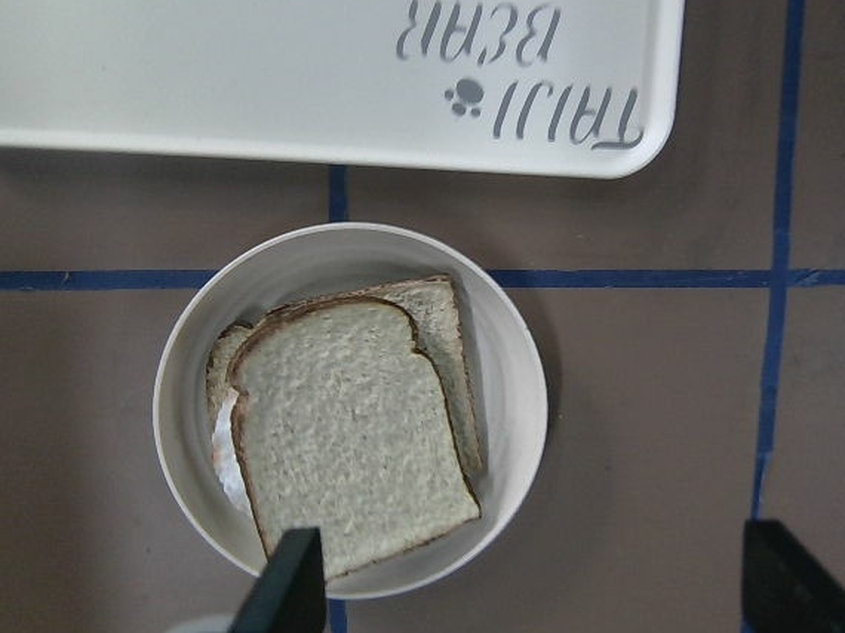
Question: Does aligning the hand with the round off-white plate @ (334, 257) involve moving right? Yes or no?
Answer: No.

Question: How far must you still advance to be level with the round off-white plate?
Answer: That'd be 200 millimetres.

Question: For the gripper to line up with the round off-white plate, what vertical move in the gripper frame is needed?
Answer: A correction of 53 millimetres up.

